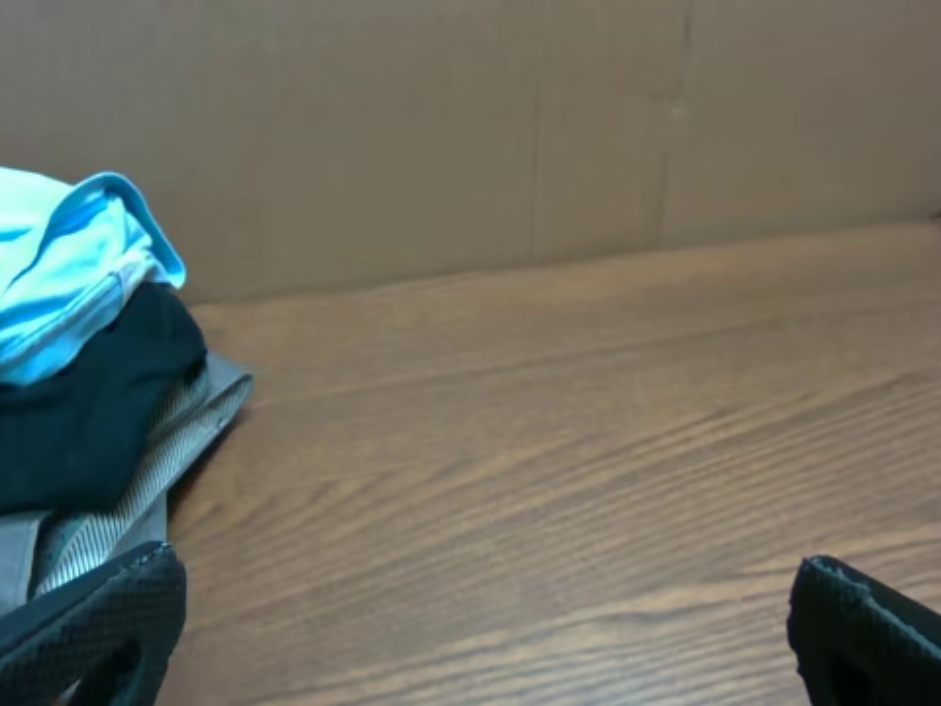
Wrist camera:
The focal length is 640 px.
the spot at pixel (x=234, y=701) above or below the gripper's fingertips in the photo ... Below
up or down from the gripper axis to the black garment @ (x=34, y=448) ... Down
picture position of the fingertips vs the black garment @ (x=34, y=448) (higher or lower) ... Lower
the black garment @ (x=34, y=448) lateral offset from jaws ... Left 19.1 cm
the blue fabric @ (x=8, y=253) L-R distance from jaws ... Left 23.0 cm
